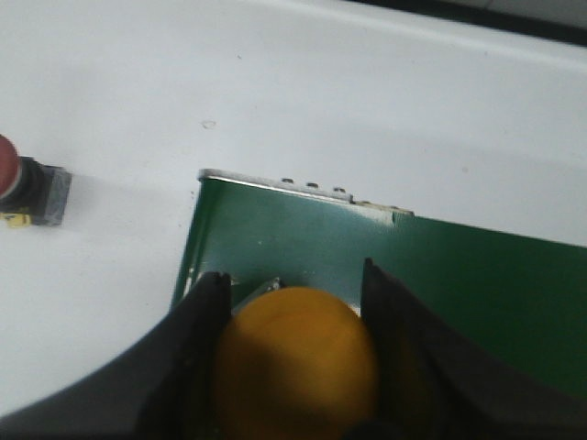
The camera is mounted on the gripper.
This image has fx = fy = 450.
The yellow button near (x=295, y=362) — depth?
roughly 9.6 cm
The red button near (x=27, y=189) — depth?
roughly 24.8 cm
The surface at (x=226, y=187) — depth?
roughly 22.9 cm
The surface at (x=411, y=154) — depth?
roughly 31.5 cm
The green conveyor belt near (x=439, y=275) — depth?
roughly 22.9 cm
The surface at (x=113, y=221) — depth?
roughly 29.0 cm
